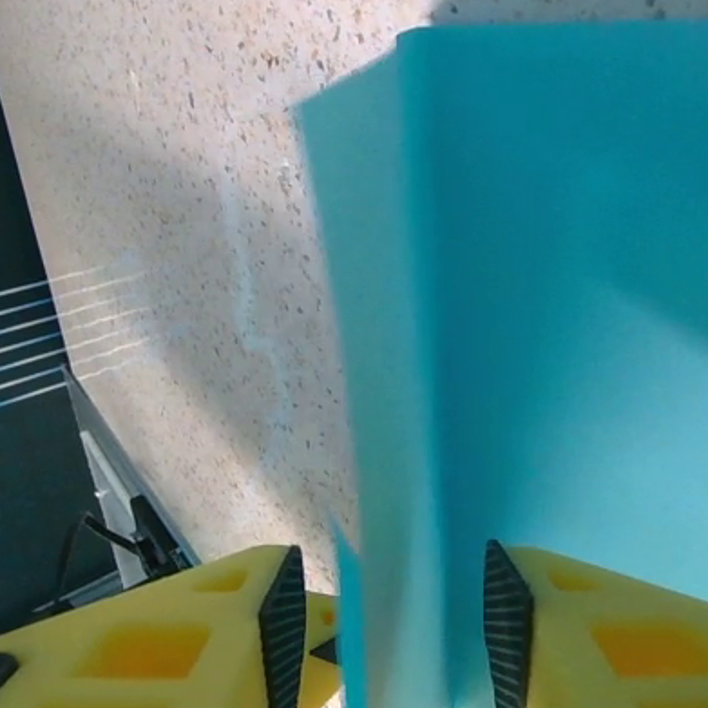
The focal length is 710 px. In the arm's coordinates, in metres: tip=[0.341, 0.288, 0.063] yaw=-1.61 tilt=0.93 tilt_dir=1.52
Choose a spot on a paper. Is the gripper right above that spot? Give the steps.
Paper: at (672, 328)
Where the gripper would land: (646, 430)
Gap right in the picture: about 0.002 m
Gap up in the picture: about 0.021 m
Picture right, in the arm's axes = (cos(yaw), sin(yaw)) = (cos(-1.61), sin(-1.61)) = (-0.039, -0.999)
Picture up, in the arm's axes = (-sin(yaw), cos(yaw)) = (0.999, -0.039)
Move = gap right * picture right + gap up * picture up = 0.002 * (-0.039, -0.999) + 0.021 * (0.999, -0.039) = (0.021, -0.003) m
Target = tip + move = (0.341, 0.288) + (0.021, -0.003) = (0.362, 0.285) m
Distance to move = sqrt(0.021^2 + (-0.003)^2) = 0.021 m
Lined up (within 0.02 m)? 0.021 >= 0.02, so no
